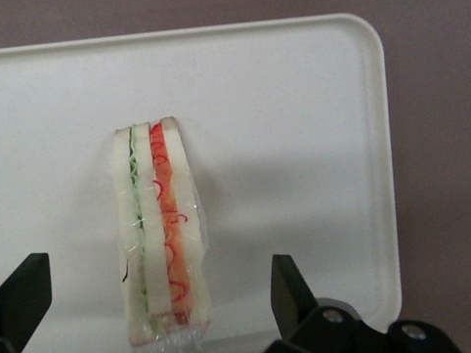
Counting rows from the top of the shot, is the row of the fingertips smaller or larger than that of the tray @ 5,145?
Larger.
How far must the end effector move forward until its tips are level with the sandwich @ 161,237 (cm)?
Approximately 5.9 cm.
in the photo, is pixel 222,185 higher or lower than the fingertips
Higher.
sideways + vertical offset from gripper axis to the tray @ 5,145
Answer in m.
0.126 m to the left and 0.028 m up.
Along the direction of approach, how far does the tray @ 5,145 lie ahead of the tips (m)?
Approximately 0.123 m.
